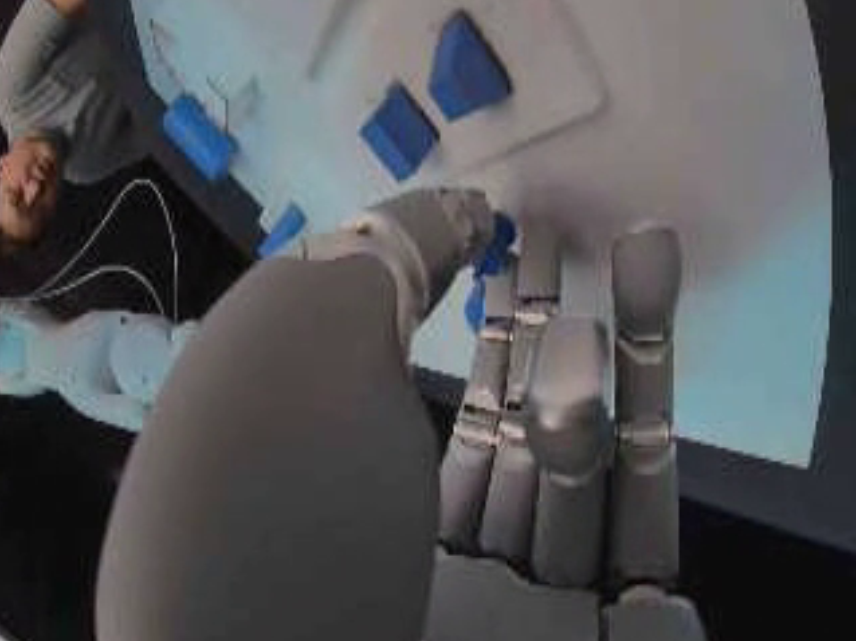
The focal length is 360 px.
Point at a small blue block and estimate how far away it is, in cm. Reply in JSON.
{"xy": [468, 73], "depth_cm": 8.1}
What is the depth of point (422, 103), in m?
0.112
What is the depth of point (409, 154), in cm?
11.4
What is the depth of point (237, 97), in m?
0.176
